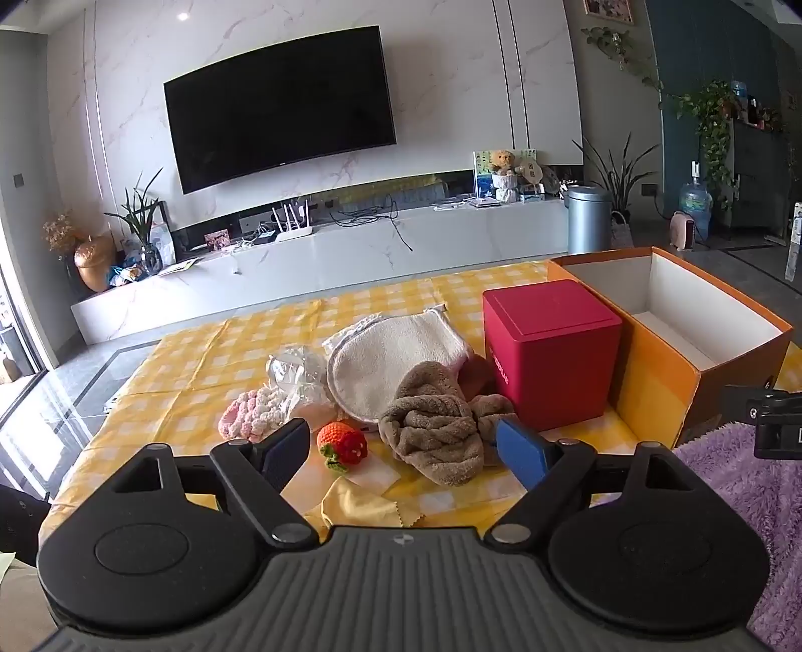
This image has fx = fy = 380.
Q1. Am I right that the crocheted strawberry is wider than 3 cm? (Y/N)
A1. Y.

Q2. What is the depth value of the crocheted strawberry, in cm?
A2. 34.9

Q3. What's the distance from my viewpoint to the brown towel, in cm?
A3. 33.3

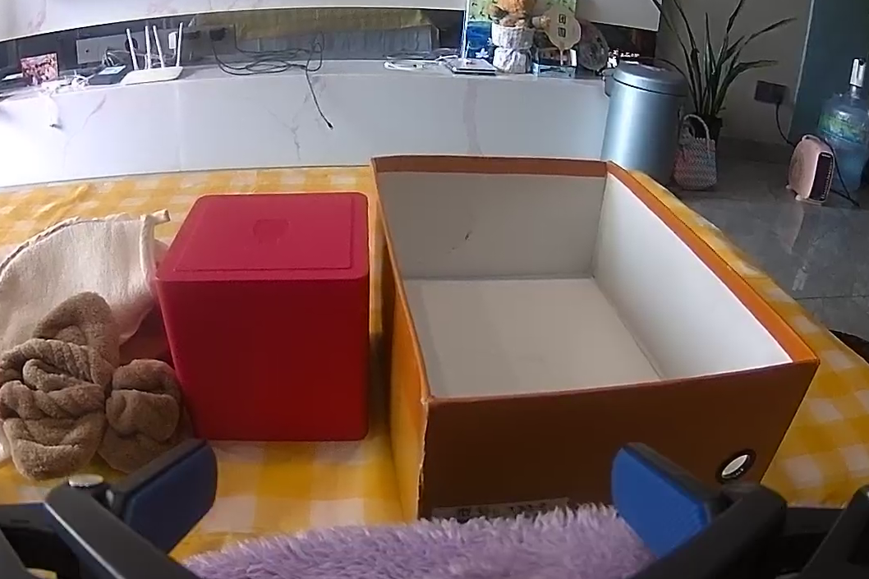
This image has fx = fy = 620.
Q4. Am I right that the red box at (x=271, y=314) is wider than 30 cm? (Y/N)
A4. N.

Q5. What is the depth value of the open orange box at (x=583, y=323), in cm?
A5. 51.0

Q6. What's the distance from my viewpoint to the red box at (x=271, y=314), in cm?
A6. 32.8

